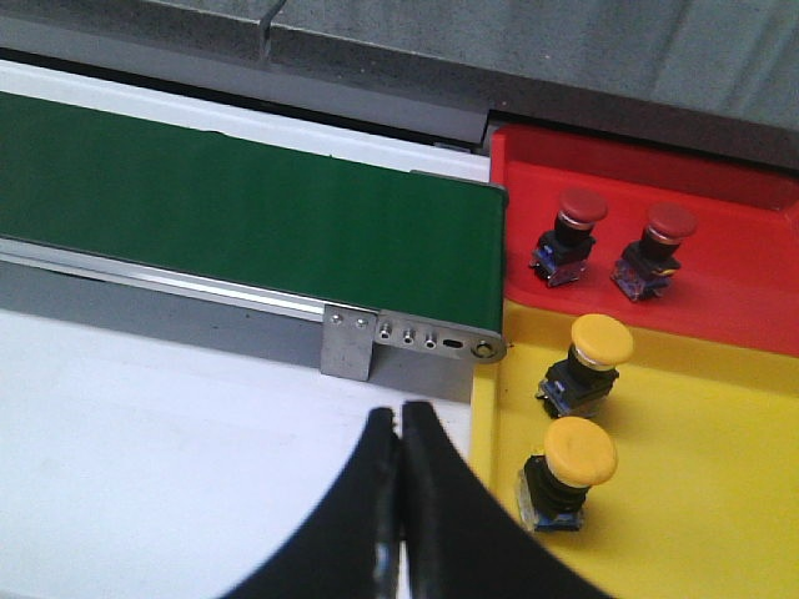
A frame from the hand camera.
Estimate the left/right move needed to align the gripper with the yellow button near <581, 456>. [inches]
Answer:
Maybe 3.5 in right.
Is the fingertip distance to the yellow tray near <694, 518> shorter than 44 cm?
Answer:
Yes.
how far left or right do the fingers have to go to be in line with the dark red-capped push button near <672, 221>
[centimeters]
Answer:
I'd say 20.0 cm right.
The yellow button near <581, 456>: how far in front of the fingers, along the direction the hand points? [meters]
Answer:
About 0.166 m, forward only.
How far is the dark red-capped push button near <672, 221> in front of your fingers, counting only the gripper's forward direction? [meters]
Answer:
About 0.352 m, forward only.
